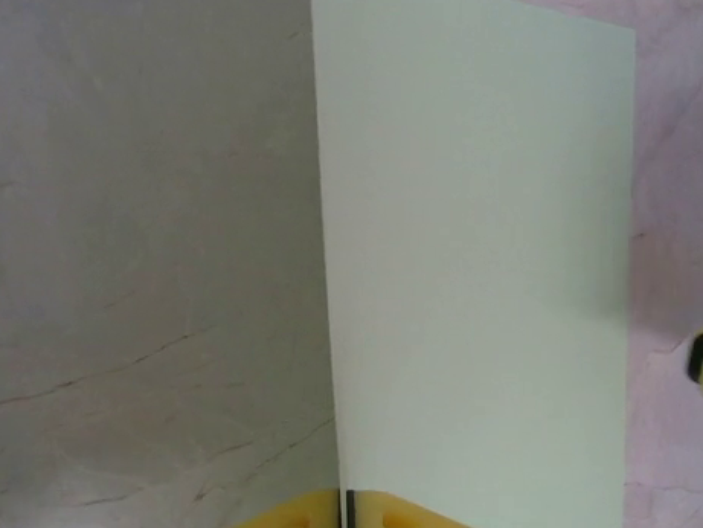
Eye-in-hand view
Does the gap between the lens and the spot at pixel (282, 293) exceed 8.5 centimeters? Yes.
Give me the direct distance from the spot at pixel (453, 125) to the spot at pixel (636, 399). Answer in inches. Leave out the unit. 5.2
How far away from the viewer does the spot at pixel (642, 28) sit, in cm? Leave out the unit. 20.3
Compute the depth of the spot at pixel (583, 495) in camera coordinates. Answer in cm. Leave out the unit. 20.1
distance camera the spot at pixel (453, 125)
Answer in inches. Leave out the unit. 6.1
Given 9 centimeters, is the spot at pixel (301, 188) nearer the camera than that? No.
